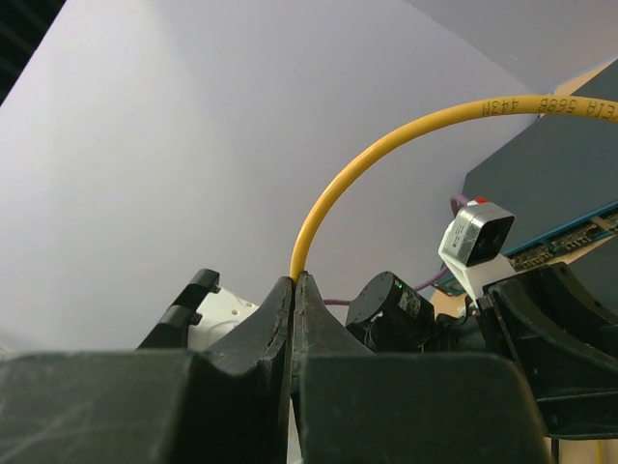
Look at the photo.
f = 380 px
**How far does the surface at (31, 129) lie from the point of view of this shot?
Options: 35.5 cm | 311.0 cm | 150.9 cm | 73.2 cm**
73.2 cm

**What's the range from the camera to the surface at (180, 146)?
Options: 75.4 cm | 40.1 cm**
75.4 cm

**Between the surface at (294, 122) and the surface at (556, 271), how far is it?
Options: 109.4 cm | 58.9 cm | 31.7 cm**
58.9 cm

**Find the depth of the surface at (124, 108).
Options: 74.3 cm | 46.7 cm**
74.3 cm

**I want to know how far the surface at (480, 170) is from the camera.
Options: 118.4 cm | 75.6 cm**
75.6 cm

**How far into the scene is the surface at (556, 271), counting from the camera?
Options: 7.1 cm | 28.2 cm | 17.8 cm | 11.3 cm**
28.2 cm

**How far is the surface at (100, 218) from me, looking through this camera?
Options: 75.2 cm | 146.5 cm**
75.2 cm

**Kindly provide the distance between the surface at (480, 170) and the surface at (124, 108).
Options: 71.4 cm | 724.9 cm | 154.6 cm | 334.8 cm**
71.4 cm

